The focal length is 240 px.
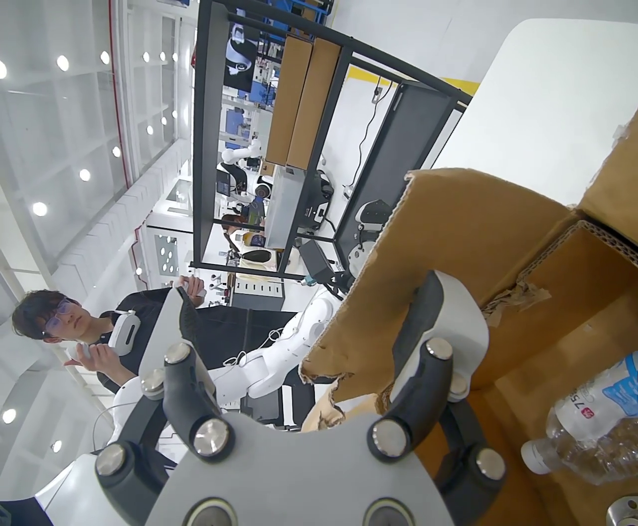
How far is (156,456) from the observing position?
6.7 cm

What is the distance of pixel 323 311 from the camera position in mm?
489

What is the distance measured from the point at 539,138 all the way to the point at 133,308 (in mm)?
1196

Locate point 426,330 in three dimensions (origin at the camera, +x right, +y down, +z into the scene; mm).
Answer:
(36, 23, 78)

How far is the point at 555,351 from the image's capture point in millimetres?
239

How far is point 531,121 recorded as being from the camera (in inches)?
11.24

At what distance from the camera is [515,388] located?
0.268 m

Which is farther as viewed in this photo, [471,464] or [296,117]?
[296,117]

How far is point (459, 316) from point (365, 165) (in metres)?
1.075

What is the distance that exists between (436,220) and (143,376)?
121 millimetres

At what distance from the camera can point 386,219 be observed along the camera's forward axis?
0.404 metres

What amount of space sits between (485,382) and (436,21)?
1920 millimetres

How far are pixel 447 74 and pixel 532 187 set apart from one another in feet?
4.309

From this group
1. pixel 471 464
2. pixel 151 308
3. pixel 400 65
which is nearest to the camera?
pixel 471 464

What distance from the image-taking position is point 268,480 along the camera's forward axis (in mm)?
52

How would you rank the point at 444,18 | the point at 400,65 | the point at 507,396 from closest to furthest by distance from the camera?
1. the point at 507,396
2. the point at 400,65
3. the point at 444,18

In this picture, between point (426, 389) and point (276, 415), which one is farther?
point (276, 415)

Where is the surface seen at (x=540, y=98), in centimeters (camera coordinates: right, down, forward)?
(27.8, -20.1, 27.4)

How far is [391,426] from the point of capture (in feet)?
0.187

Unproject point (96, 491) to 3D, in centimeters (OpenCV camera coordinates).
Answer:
(-32.3, 34.1, 31.2)

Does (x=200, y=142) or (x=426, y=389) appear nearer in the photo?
(x=426, y=389)

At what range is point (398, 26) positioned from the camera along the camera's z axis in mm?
1659

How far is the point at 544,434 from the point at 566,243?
0.799ft
